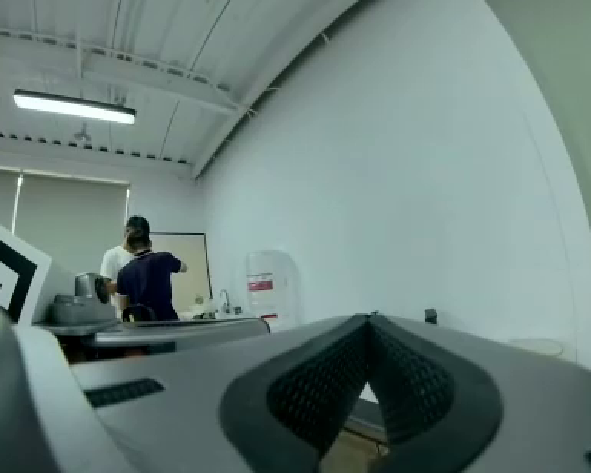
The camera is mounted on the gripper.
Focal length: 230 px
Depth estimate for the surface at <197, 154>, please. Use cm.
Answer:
Around 346cm
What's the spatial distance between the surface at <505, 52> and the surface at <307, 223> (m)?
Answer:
Around 1.35m
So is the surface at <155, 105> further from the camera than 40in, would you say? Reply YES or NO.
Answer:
YES
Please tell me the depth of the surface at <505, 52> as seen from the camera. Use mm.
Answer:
Around 452mm
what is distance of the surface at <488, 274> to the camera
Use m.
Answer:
Around 0.62m
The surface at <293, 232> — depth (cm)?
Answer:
Around 158cm
